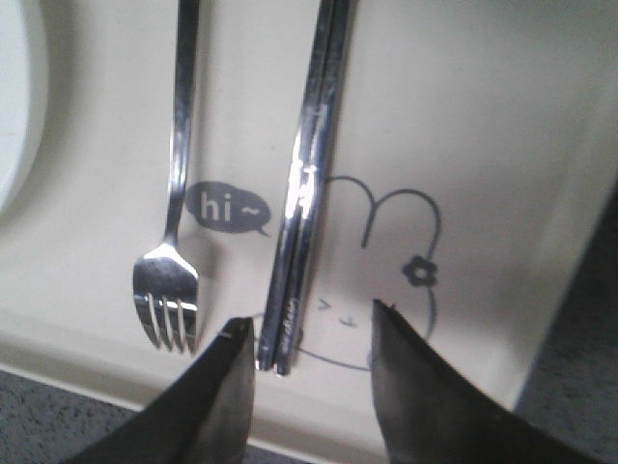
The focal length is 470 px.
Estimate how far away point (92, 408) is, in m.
0.205
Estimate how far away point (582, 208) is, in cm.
14.6
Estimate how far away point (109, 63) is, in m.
0.162
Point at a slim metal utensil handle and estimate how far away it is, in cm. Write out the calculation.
Position in the image: (312, 145)
Opposite edges: (289, 182), (323, 188)
Size in the image = √((323 − 289)² + (188 − 182)²) = 35 px
Real size ≈ 1.2 cm
Depth = focal length × real size ÷ size in the image = 470 × 1.2 ÷ 35 = 16.1 cm
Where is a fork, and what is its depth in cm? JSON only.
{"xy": [164, 277], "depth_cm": 16.7}
